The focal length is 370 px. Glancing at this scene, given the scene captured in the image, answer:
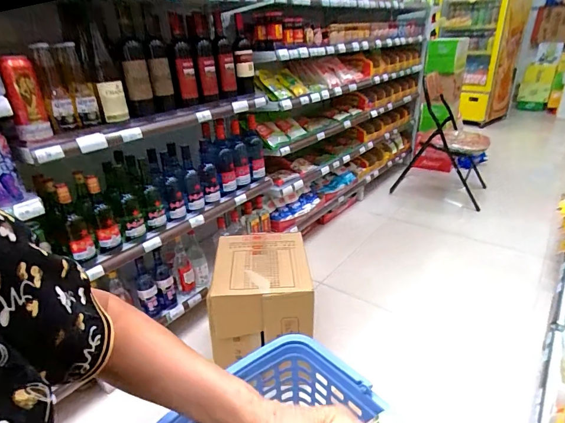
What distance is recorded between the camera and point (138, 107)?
106.4 cm

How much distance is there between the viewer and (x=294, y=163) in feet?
6.708

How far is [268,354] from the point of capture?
58.3cm

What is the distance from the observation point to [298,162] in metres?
2.077

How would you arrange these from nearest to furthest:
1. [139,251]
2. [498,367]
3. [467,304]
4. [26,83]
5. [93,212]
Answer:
[26,83]
[93,212]
[139,251]
[498,367]
[467,304]

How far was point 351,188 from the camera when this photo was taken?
8.687ft

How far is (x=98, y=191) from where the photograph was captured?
1.030m

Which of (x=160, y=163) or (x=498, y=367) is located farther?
(x=498, y=367)

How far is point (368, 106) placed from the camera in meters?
2.791

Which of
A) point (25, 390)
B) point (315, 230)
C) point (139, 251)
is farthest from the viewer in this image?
point (315, 230)

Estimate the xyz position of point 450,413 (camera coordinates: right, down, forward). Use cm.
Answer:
(73.1, 88.2, 162.0)

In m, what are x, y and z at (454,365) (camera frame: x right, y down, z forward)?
(0.793, 0.714, 1.716)

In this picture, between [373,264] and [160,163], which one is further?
[373,264]

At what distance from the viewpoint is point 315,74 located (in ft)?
6.871

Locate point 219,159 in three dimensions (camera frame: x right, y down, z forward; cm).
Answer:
(-25.8, -21.0, 149.5)

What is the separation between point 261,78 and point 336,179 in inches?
42.20

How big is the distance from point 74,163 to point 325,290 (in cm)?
128.0

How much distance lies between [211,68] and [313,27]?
943 mm

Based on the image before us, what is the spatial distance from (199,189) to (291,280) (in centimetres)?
48.3

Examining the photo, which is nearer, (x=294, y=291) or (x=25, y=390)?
(x=25, y=390)

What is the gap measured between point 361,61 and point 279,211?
144.3 centimetres

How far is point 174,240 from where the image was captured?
1317 millimetres

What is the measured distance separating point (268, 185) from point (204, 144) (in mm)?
414
